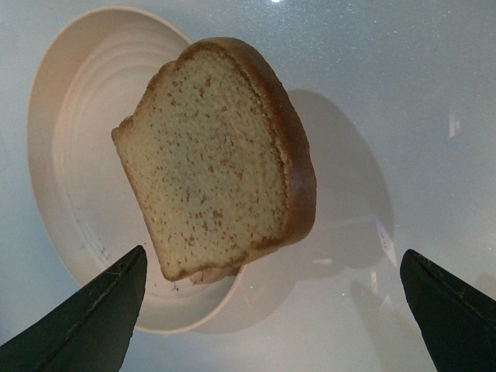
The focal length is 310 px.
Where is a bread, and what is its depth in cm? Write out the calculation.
Location: (209, 163)
Edge pixels: (178, 57), (255, 260)
Span in pixels = sqrt((255 - 178)^2 + (260 - 57)^2) = 217 px
Real span ≈ 10.0 cm
Distance = focal length * real span / span in pixels = 310 * 10.0 / 217 = 14.3 cm
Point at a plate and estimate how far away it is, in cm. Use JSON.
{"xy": [70, 117], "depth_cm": 25.1}
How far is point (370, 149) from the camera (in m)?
0.16
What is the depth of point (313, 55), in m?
0.17
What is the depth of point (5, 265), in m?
0.38
